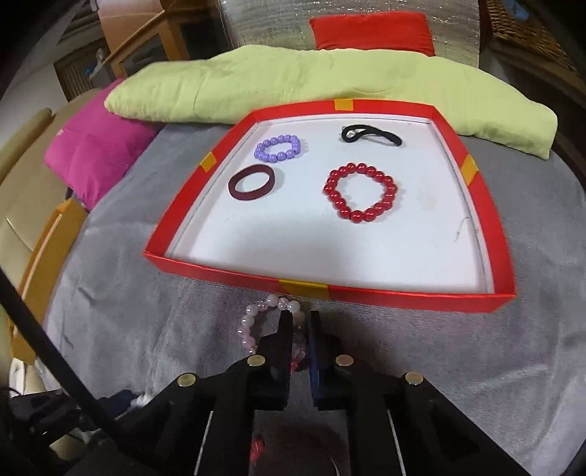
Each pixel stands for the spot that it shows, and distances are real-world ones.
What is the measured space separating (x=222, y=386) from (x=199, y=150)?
0.344 meters

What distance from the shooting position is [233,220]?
18.7cm

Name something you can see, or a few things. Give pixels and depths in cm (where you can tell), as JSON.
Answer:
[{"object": "purple bead bracelet", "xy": [278, 148]}, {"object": "red tray", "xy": [366, 293], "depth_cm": 10.9}, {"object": "dark red bangle", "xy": [251, 182]}, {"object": "pale pink bead bracelet", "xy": [251, 322]}, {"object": "black hair tie", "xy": [367, 128]}, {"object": "red bead bracelet", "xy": [361, 198]}]

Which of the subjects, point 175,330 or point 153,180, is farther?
point 153,180

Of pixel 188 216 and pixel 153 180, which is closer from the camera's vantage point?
pixel 188 216

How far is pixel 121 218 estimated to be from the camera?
0.824 feet

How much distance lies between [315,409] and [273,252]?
0.352 ft

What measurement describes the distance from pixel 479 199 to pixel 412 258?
0.273 ft

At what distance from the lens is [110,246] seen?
222 millimetres

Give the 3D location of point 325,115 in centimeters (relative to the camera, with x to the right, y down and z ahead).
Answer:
(3.9, -19.8, 26.5)

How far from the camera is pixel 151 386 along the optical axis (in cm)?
12.0

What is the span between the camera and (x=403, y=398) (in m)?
0.060

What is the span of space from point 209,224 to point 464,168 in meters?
0.242

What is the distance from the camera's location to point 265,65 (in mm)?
261

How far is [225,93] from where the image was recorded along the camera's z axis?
0.261m

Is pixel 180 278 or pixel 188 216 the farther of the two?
pixel 188 216

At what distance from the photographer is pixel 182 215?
0.196m

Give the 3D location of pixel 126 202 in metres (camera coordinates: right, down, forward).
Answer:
(-0.267, -0.087, 0.272)
